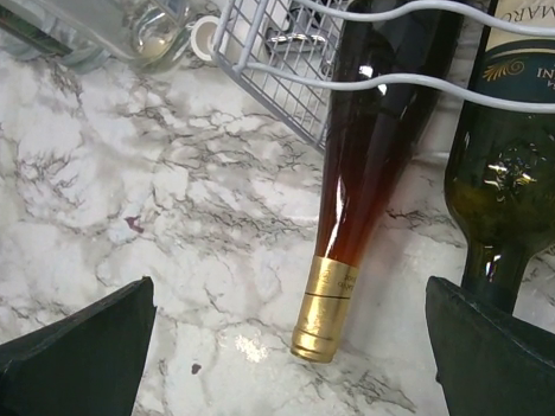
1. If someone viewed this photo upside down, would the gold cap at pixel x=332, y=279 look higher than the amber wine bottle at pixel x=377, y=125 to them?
Yes.
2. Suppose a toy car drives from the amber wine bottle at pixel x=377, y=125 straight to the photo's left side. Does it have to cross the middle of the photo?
Yes.
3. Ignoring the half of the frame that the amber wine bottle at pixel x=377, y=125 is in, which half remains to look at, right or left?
Left.
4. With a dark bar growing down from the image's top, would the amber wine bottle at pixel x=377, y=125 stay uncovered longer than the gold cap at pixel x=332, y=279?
No.
